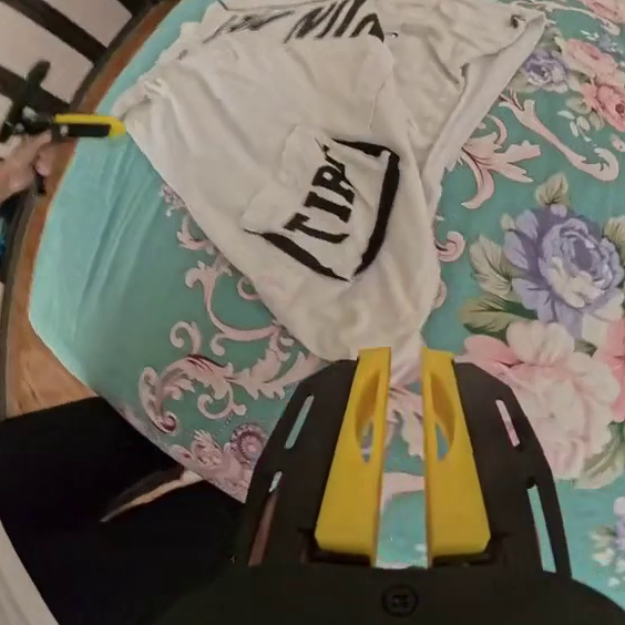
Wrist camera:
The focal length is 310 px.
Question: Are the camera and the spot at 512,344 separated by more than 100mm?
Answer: yes

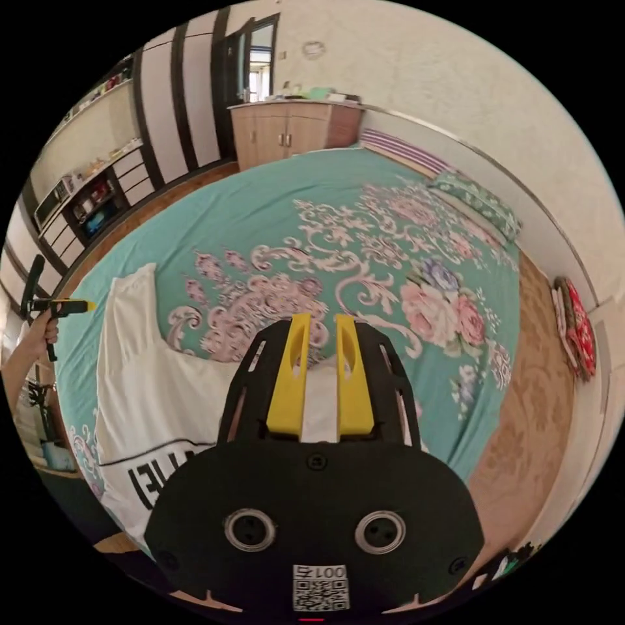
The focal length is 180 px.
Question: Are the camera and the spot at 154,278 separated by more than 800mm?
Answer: no

